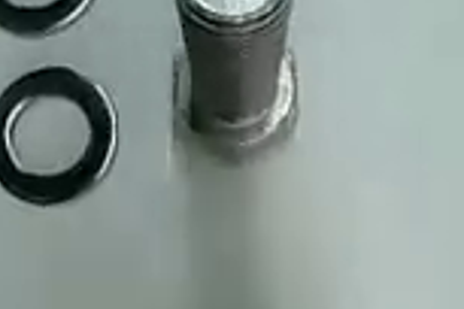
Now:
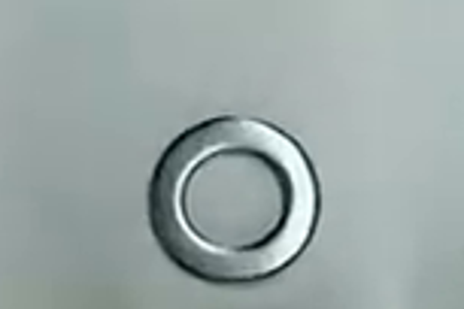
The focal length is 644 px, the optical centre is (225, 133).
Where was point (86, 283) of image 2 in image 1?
out of view
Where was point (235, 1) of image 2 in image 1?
out of view
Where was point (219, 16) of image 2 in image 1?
out of view
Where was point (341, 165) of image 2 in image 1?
out of view
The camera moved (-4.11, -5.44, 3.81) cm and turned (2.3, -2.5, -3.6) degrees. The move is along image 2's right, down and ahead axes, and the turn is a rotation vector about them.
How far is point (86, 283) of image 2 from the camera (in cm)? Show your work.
Match in image 1: out of view, so can't triangulate
Estimated depth ≈ 13.4 cm
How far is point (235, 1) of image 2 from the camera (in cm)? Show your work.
Match in image 1: out of view, so can't triangulate
Estimated depth ≈ 15.2 cm
